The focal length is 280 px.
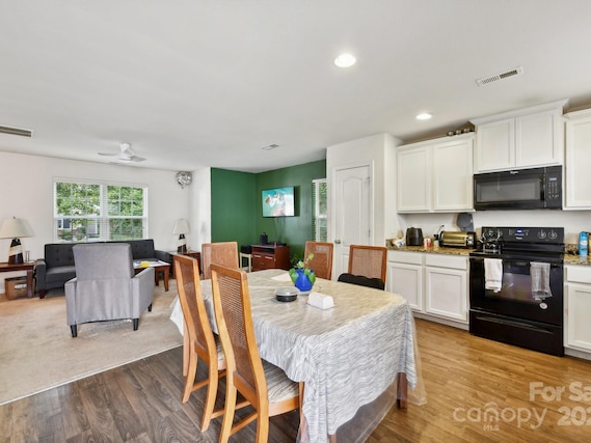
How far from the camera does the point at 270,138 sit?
4053 millimetres

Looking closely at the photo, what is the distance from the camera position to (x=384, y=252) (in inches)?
93.9

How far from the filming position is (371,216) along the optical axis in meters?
3.85

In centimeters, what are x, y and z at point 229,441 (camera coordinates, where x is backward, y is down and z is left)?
(-164, 127, 38)

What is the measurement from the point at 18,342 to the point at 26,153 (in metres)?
3.54

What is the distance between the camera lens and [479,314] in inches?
116

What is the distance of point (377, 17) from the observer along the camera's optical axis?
5.26ft

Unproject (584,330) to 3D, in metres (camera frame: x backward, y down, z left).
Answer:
(-2.41, 0.96, -2.55)

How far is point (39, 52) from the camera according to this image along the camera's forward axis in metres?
1.99

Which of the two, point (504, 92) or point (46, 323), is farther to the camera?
point (46, 323)

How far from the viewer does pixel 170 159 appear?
17.7ft

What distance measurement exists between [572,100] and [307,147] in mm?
3120

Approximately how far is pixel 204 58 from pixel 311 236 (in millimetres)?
3934

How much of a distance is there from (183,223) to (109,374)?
431 centimetres

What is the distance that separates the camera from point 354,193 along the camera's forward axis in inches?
160

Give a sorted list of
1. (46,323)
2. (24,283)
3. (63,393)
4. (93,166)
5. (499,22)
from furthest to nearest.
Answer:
(93,166), (24,283), (46,323), (63,393), (499,22)

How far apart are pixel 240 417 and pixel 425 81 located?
2888 mm

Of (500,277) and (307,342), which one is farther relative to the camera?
(500,277)

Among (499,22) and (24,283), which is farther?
(24,283)

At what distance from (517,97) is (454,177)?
104cm

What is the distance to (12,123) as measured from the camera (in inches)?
135

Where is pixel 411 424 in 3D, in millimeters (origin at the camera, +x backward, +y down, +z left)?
(-1726, 1257, -721)

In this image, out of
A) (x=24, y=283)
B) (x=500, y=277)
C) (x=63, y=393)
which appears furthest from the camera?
(x=24, y=283)
